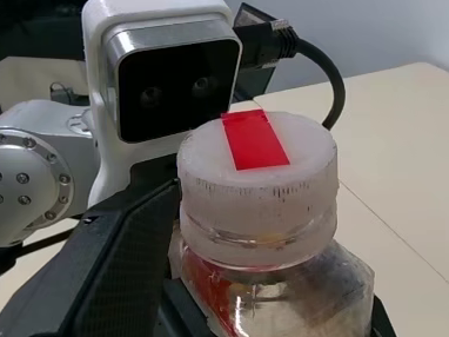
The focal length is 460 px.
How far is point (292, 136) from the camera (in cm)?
11.7
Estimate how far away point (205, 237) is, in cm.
10.9
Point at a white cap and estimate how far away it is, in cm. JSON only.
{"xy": [273, 213], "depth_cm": 10.3}
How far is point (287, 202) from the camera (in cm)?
10.2
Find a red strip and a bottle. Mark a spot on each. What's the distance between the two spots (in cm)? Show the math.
Red strip: at (252, 137), depth ~ 11.8 cm
Bottle: at (288, 271), depth ~ 11.5 cm
Offset in the image plane ~ 3.5 cm
Depth offset = 11.8 - 11.5 = 0.3 cm
Total distance = sqrt(offset in the image plane**2 + depth offset**2) = sqrt(3.5**2 + 0.3**2) = 3.5 cm
